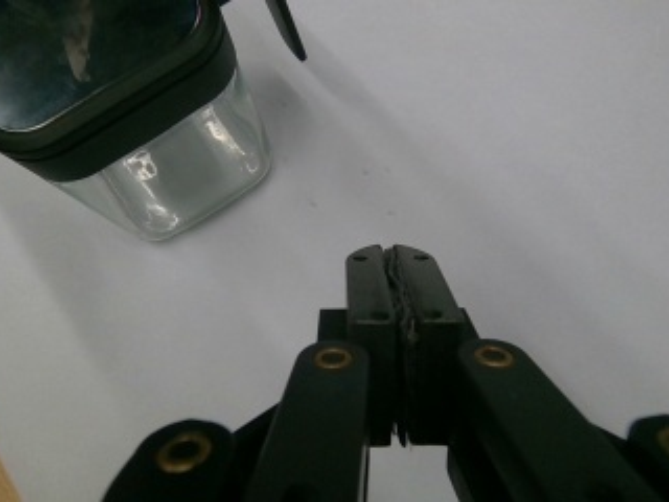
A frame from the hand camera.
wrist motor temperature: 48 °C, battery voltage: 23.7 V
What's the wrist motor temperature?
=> 48 °C
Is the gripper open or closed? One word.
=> Closed
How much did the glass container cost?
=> Can't tell from the photo.
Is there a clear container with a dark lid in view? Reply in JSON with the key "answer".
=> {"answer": "yes"}
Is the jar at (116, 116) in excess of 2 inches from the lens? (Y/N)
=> Y
